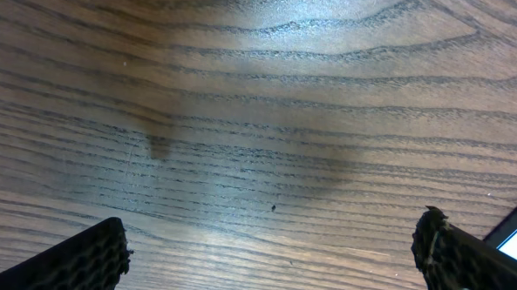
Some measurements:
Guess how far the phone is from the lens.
161mm
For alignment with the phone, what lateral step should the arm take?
146mm to the right
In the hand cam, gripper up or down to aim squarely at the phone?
Down
